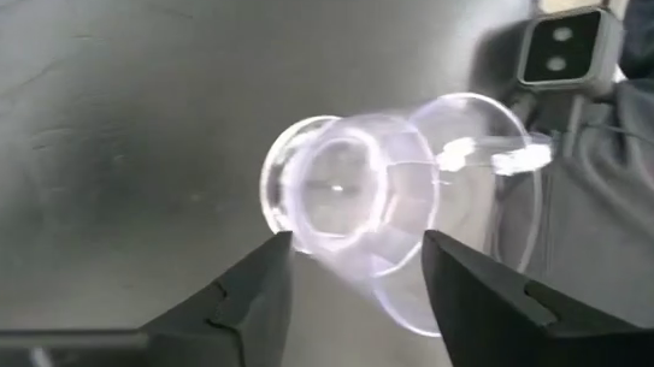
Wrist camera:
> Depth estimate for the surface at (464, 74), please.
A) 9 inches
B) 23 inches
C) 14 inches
A)
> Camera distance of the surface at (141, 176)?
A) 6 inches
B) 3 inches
A)
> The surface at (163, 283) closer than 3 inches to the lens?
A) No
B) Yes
A)
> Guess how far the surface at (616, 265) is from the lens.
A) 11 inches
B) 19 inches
B)
